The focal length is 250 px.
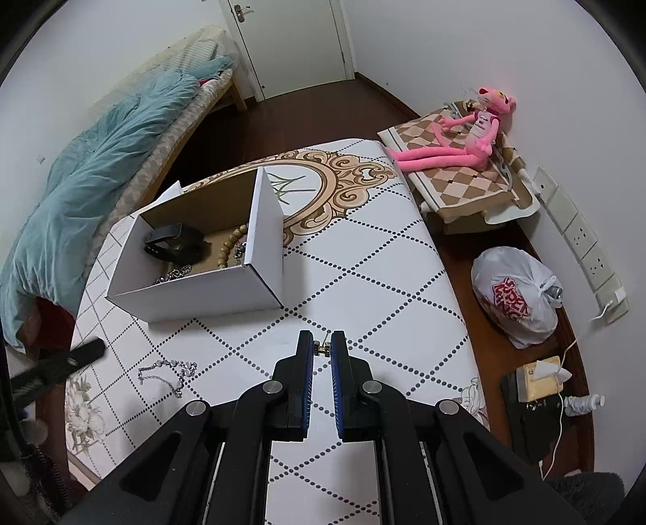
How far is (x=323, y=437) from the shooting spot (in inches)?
6.18

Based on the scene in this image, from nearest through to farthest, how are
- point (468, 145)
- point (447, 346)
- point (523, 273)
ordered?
point (447, 346)
point (523, 273)
point (468, 145)

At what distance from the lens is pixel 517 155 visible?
0.491 metres

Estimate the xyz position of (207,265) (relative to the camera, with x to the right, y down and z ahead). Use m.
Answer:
(-0.131, -0.011, 0.266)

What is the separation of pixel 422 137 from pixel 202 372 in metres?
0.848

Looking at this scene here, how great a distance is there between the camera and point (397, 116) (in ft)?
4.048

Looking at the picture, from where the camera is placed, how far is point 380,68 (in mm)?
1235

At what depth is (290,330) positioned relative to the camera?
0.683ft

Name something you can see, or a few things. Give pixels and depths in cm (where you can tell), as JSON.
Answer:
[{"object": "white cardboard box", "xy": [194, 291], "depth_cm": 18.4}, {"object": "pink plush toy", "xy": [464, 137]}, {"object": "black strap", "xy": [178, 242], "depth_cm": 24.7}, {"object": "diamond-patterned table", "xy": [363, 263], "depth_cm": 22.8}, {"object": "white plastic bag", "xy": [517, 299], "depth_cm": 41.0}, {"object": "teal quilt", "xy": [101, 162]}]

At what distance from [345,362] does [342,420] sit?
0.088 feet

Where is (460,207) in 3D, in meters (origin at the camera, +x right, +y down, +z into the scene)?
(0.345, -0.167, 0.530)

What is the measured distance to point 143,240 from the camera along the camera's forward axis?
0.249 metres

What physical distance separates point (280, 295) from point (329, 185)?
0.156m

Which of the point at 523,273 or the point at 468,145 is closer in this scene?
the point at 523,273

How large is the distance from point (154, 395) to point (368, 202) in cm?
31.6

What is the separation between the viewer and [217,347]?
212 mm

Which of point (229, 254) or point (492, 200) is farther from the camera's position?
point (492, 200)

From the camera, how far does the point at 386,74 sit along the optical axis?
1.196 metres
